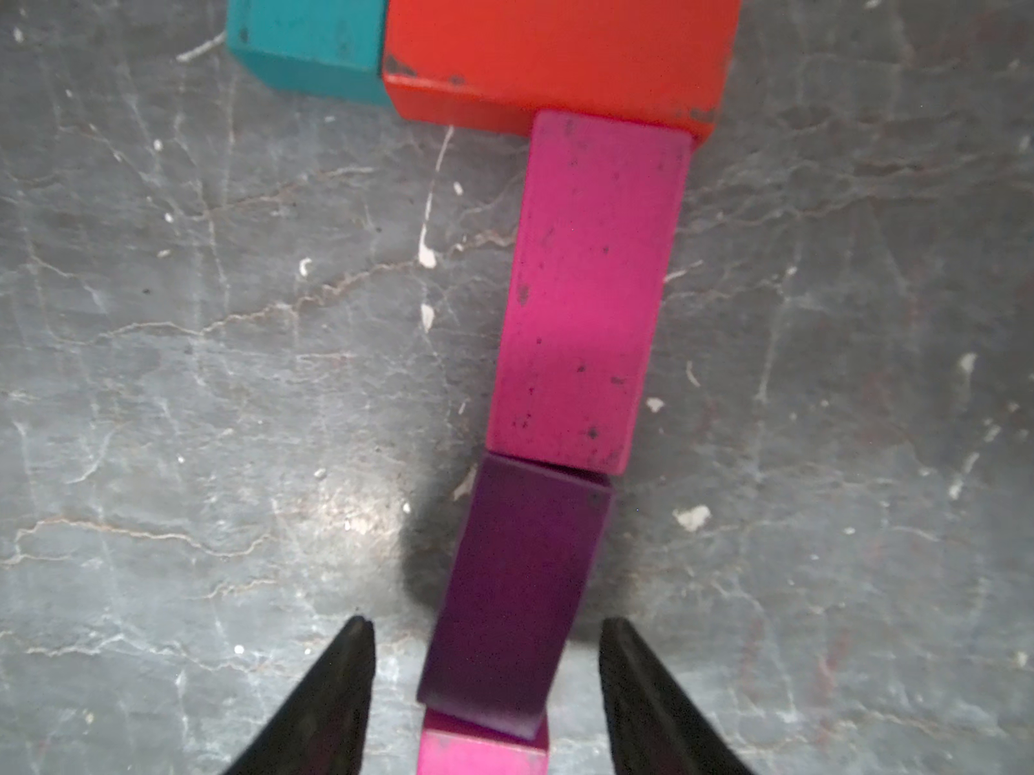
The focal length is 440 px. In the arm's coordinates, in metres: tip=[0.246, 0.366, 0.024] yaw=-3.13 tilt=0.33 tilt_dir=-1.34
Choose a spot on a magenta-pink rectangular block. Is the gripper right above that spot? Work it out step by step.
Magenta-pink rectangular block: pixel (461, 749)
Spot straight below the gripper: (496, 636)
Gap right in the image ≈ -0.007 m
Gap up in the image ≈ -0.027 m
Image right, in the arm's axes = (cos(yaw), sin(yaw)) = (cos(-3.13), sin(-3.13)) = (-1.000, -0.012)
Image up, in the arm's axes = (-sin(yaw), cos(yaw)) = (0.012, -1.000)
Move = gap right × image right + gap up × image up = -0.007 × (-1.000, -0.012) + (-0.027) × (0.012, -1.000) = (0.007, 0.027) m
Target = tip + move = (0.246, 0.366) + (0.007, 0.027) = (0.253, 0.393) m
Length of the move = √(0.007² + 0.027²) = 0.028 m
Lined up (within 0.02 m)? 0.028 ≥ 0.02, so no
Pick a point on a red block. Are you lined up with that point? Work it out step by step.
Red block: pixel (483, 62)
Spot straight below the gripper: (496, 636)
Gap right in the image ≈ -0.002 m
Gap up in the image ≈ 0.105 m
Image right, in the arm's axes = (cos(yaw), sin(yaw)) = (cos(-3.13), sin(-3.13)) = (-1.000, -0.012)
Image up, in the arm's axes = (-sin(yaw), cos(yaw)) = (0.012, -1.000)
Move = gap right × image right + gap up × image up = -0.002 × (-1.000, -0.012) + 0.105 × (0.012, -1.000) = (0.003, -0.105) m
Target = tip + move = (0.246, 0.366) + (0.003, -0.105) = (0.249, 0.261) m
Length of the move = √(0.003² + (-0.105)²) = 0.105 m
Lined up (within 0.02 m)? 0.105 ≥ 0.02, so no
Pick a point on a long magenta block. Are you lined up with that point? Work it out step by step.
Long magenta block: pixel (608, 170)
Spot straight below the gripper: (496, 636)
Gap right in the image ≈ 0.020 m
Gap up in the image ≈ 0.089 m
Image right, in the arm's axes = (cos(yaw), sin(yaw)) = (cos(-3.13), sin(-3.13)) = (-1.000, -0.012)
Image up, in the arm's axes = (-sin(yaw), cos(yaw)) = (0.012, -1.000)
Move = gap right × image right + gap up × image up = 0.020 × (-1.000, -0.012) + 0.089 × (0.012, -1.000) = (-0.019, -0.089) m
Target = tip + move = (0.246, 0.366) + (-0.019, -0.089) = (0.227, 0.277) m
Length of the move = √((-0.019)² + (-0.089)²) = 0.091 m
Lined up (within 0.02 m)? 0.091 ≥ 0.02, so no
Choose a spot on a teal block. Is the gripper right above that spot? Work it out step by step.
Teal block: pixel (306, 44)
Spot straight below the gripper: (496, 636)
Gap right in the image ≈ -0.034 m
Gap up in the image ≈ 0.108 m
Image right, in the arm's axes = (cos(yaw), sin(yaw)) = (cos(-3.13), sin(-3.13)) = (-1.000, -0.012)
Image up, in the arm's axes = (-sin(yaw), cos(yaw)) = (0.012, -1.000)
Move = gap right × image right + gap up × image up = -0.034 × (-1.000, -0.012) + 0.108 × (0.012, -1.000) = (0.035, -0.108) m
Target = tip + move = (0.246, 0.366) + (0.035, -0.108) = (0.281, 0.258) m
Length of the move = √(0.035² + (-0.108)²) = 0.114 m
Lined up (within 0.02 m)? 0.114 ≥ 0.02, so no
